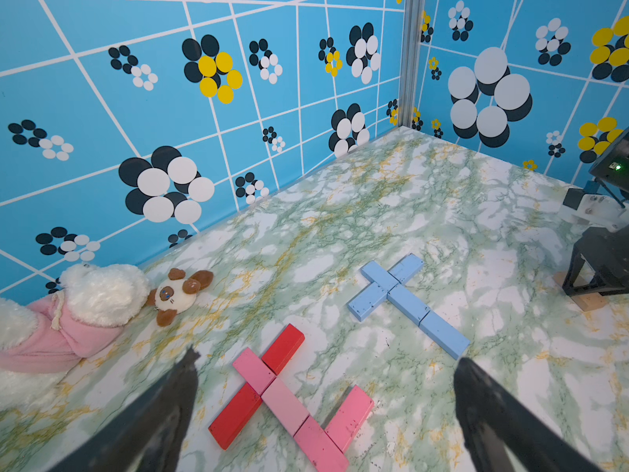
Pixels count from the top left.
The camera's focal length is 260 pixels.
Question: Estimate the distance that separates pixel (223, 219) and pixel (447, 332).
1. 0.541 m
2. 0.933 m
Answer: 1

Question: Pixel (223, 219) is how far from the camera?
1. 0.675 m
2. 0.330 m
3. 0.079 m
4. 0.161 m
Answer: 1

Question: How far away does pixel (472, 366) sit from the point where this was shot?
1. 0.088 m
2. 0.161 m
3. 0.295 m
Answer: 1

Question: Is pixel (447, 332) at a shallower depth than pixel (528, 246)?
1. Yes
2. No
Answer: 1

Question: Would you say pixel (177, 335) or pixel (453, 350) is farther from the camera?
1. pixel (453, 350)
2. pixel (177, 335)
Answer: 2

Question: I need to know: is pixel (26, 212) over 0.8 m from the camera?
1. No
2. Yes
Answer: 1

